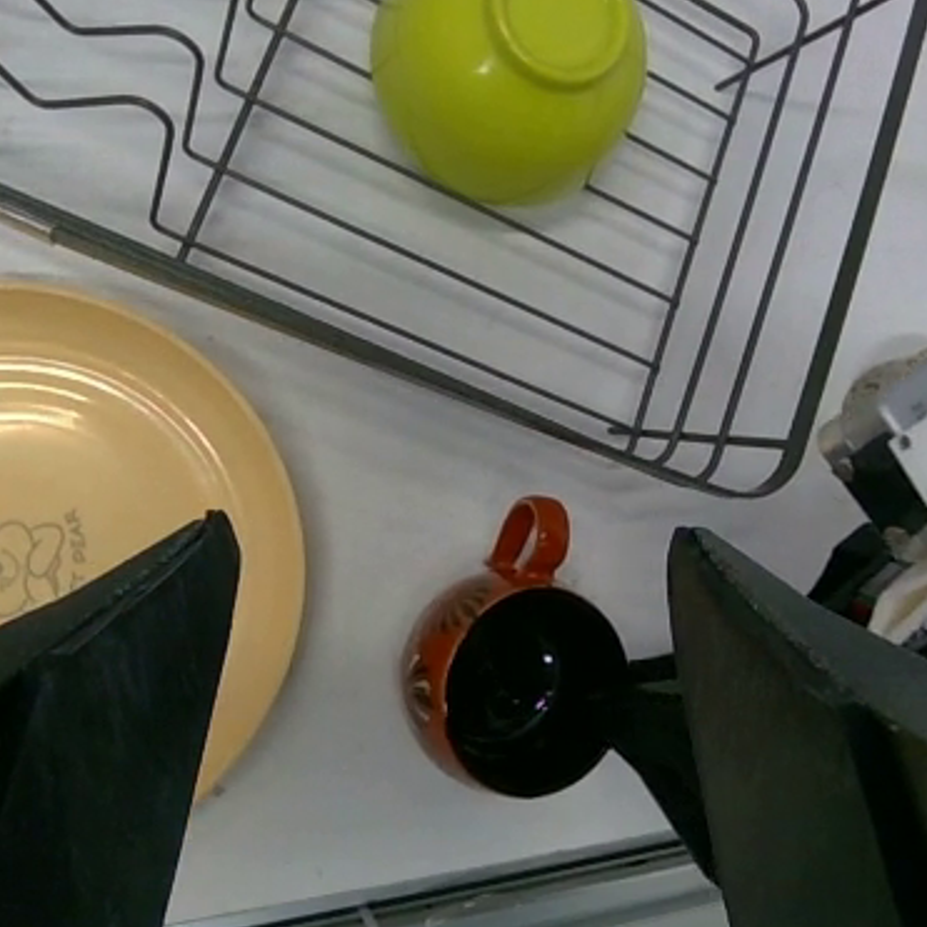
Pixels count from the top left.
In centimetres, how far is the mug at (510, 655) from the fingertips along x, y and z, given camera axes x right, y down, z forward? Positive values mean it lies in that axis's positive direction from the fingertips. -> 1.4, 7.0, 22.3
